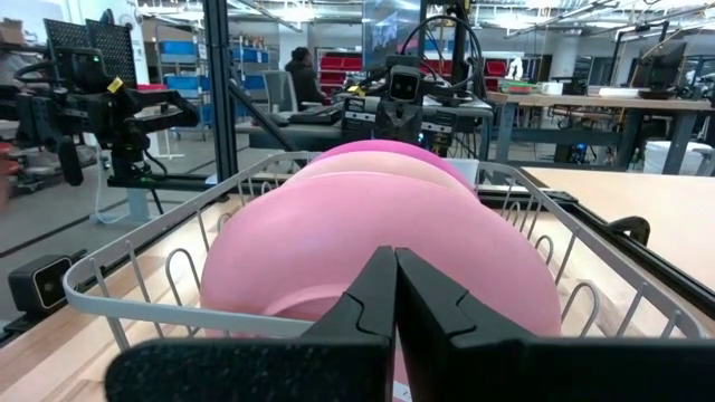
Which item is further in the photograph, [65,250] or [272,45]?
[272,45]

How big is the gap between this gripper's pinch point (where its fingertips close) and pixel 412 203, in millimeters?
45

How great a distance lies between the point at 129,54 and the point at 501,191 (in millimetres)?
2227

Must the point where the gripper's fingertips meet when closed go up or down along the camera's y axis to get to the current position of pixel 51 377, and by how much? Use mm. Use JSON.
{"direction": "down", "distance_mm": 128}

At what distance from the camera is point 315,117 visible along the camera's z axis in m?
1.260

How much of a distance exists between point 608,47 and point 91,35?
496.3 centimetres

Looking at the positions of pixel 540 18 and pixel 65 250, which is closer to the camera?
pixel 65 250

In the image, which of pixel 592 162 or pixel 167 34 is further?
pixel 167 34

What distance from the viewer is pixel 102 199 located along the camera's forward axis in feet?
9.726

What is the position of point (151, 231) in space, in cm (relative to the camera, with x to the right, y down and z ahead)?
(-16.2, 2.1, 27.5)

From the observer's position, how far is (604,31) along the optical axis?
4174mm

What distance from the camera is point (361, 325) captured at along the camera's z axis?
2.43 inches

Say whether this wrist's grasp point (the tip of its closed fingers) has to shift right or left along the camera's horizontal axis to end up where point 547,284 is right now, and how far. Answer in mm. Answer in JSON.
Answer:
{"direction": "right", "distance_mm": 70}

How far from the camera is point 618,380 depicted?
36 mm

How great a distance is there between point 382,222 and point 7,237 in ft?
10.273

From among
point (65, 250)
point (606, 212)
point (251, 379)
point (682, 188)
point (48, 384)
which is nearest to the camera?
point (251, 379)

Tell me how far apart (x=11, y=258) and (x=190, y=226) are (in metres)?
2.264

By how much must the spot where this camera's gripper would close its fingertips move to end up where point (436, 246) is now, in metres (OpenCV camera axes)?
(0.018, -0.002, 0.033)

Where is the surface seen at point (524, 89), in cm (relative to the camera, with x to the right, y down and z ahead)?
(124.5, -88.5, 279.6)

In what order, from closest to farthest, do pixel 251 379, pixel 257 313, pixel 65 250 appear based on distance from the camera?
pixel 251 379 → pixel 257 313 → pixel 65 250

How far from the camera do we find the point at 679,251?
2.071 feet

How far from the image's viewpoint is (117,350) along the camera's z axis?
0.333m

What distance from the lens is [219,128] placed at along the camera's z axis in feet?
2.479

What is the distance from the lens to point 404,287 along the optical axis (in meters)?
0.087

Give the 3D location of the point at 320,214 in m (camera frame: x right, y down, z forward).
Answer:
(-0.018, 0.005, 0.149)

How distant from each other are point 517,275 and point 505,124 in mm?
2847

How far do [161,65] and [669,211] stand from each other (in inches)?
217.18
